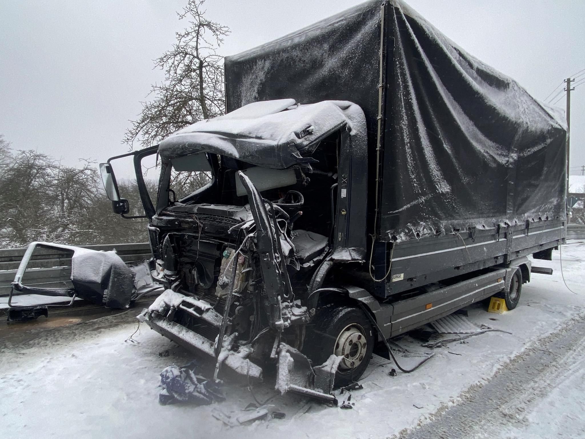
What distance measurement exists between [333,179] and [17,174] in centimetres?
1206

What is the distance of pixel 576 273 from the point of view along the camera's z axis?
995 centimetres

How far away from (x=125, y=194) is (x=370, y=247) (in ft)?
29.6

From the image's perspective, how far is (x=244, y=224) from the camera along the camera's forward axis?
3.16 metres

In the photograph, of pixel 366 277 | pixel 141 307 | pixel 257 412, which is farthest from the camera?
pixel 141 307

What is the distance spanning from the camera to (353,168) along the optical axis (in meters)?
3.45

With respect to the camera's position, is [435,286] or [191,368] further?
[435,286]

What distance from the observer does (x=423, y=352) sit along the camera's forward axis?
4.66 m

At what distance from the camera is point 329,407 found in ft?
10.8

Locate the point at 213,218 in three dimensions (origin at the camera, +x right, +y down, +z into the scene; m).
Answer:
(-0.82, -0.01, 3.66)

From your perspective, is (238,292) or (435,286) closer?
(238,292)

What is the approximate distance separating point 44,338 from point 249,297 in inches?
139

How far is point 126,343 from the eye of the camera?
4.72 meters

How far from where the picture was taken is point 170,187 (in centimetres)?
485

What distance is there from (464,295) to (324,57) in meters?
3.84

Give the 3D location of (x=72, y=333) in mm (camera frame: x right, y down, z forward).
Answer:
(-3193, 1656, 5117)

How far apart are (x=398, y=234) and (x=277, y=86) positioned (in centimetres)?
250

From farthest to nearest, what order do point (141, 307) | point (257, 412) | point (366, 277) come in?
point (141, 307), point (366, 277), point (257, 412)

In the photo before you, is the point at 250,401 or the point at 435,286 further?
the point at 435,286

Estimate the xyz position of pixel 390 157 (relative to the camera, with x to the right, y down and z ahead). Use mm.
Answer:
(981, -614, 3518)

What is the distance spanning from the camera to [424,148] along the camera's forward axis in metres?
3.87

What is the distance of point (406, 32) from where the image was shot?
3533 millimetres

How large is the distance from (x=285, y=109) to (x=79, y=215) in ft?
35.2
